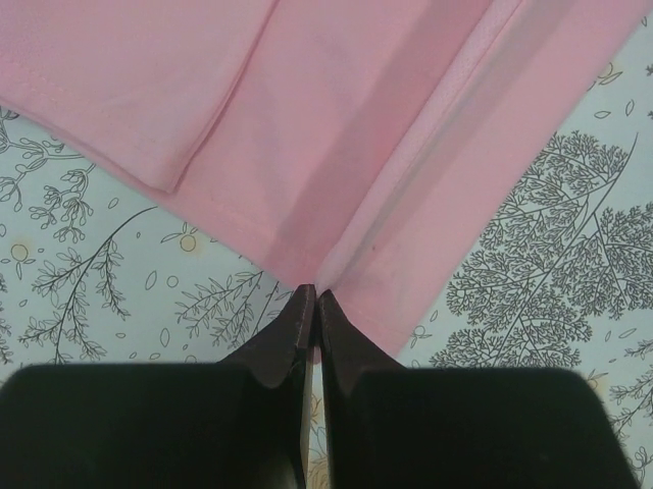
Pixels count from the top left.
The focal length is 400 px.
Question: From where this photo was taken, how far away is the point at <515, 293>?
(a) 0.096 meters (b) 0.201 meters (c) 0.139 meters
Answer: b

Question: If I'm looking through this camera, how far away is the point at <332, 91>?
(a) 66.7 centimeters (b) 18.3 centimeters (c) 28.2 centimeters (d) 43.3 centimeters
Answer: b

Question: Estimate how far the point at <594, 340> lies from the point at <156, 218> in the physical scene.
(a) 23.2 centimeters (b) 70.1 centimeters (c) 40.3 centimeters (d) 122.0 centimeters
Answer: a

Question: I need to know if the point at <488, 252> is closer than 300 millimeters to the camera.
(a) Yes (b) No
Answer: a

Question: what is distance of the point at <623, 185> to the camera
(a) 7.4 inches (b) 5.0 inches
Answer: a

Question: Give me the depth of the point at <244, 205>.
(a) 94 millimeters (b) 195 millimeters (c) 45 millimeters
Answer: b

